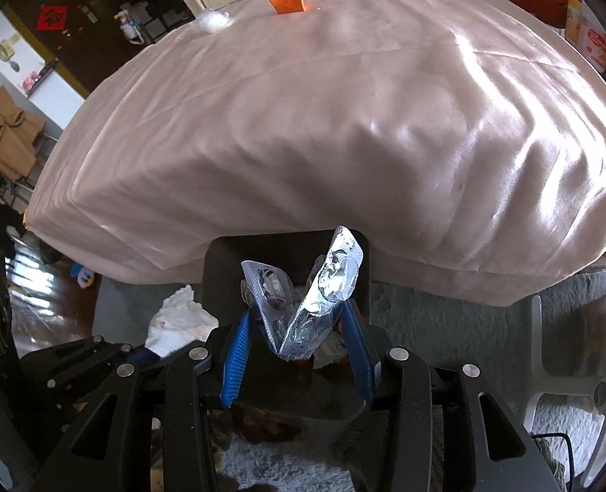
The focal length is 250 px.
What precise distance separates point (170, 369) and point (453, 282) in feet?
0.922

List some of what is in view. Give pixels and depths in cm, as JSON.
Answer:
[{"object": "tissue", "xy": [181, 315], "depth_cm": 13.8}, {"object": "folded silver blister pack", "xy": [328, 279], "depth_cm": 10.3}]

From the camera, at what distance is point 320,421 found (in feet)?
1.214

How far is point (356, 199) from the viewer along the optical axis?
15.4cm

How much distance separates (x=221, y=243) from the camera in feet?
0.932

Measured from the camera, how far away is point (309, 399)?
0.688 ft

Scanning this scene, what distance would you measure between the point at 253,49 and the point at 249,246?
20.7 cm

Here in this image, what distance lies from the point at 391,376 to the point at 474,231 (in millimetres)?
145

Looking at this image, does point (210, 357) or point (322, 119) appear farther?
point (322, 119)

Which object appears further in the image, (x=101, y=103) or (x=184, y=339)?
(x=101, y=103)

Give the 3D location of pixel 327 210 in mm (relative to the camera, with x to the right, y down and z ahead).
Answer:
(18, -26, 183)

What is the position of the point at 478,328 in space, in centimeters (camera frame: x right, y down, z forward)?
(32.4, 15.0, 36.3)

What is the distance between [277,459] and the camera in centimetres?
35.5

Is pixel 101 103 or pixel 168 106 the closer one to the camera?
pixel 168 106

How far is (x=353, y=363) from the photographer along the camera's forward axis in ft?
0.278

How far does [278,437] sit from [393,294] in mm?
345

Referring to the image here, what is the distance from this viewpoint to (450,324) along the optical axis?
383 mm

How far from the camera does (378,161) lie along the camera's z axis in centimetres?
11.8
